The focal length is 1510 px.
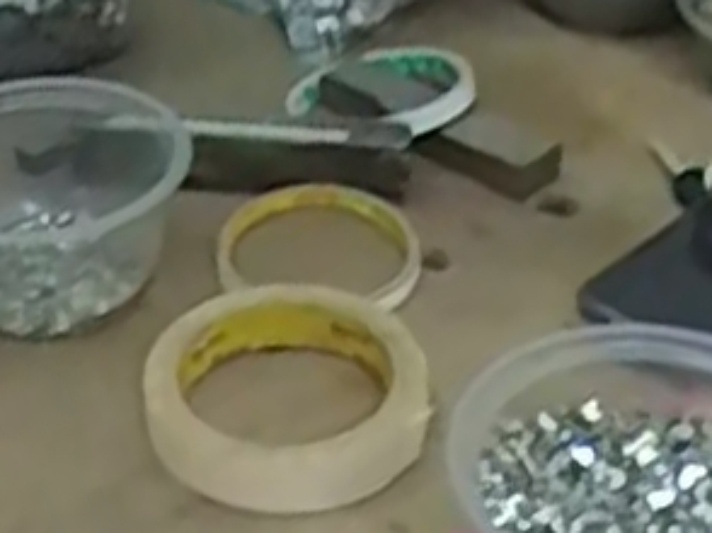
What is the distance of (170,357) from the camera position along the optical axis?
541 millimetres

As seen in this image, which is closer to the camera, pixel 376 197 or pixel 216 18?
pixel 376 197

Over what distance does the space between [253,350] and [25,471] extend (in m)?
0.101

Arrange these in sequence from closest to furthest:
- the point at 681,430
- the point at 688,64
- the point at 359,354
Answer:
the point at 681,430
the point at 359,354
the point at 688,64

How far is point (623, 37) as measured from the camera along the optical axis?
0.780 metres

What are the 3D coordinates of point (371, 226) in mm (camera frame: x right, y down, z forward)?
(7, -17, 661)

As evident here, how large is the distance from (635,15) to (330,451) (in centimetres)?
35.6

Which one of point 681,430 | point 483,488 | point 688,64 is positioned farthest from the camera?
point 688,64

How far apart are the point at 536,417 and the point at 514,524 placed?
5.2cm

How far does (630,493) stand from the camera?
46.6cm

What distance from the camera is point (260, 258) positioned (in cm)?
64.0

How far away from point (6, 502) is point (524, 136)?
29.2 centimetres

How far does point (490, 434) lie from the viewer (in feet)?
1.479

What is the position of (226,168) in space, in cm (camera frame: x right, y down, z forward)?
(-5.6, -4.2, 64.9)

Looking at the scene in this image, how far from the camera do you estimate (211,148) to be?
639 mm

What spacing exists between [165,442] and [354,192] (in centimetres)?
17.3

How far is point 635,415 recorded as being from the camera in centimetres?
47.8

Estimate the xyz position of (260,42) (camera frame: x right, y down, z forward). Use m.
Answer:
(-0.053, -0.124, 0.831)

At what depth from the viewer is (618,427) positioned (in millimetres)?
476

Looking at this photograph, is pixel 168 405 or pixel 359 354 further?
pixel 359 354

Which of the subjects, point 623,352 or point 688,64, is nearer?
point 623,352

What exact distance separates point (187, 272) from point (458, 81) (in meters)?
0.170

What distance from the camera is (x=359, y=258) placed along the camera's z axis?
0.663 meters
